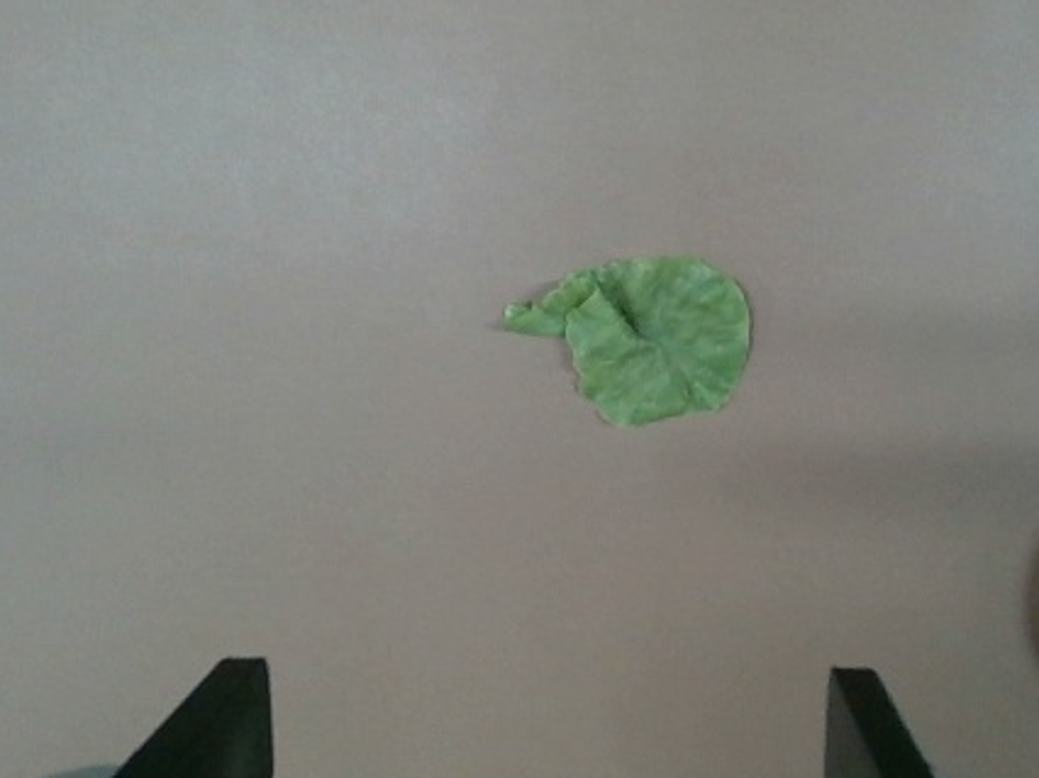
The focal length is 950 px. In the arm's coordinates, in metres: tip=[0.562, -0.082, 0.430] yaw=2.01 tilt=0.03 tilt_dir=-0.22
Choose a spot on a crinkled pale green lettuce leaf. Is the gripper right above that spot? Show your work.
Crinkled pale green lettuce leaf: at (654, 328)
Going straight down, the gripper lands at: (607, 379)
Error right in the image ≈ 0.030 m
Error up in the image ≈ 0.031 m
Image right, in the arm's axes = (cos(yaw), sin(yaw)) = (cos(2.01), sin(2.01)) = (-0.425, 0.905)
Image up, in the arm's axes = (-sin(yaw), cos(yaw)) = (-0.905, -0.425)
Move = error right · image right + error up · image up = 0.030 · (-0.425, 0.905) + 0.031 · (-0.905, -0.425) = (-0.041, 0.014) m
New position = tip + move = (0.562, -0.082) + (-0.041, 0.014) = (0.521, -0.068) m
Distance to move = √((-0.041)² + 0.014²) = 0.043 m
Lined up (within 0.02 m)? 0.043 ≥ 0.02, so no
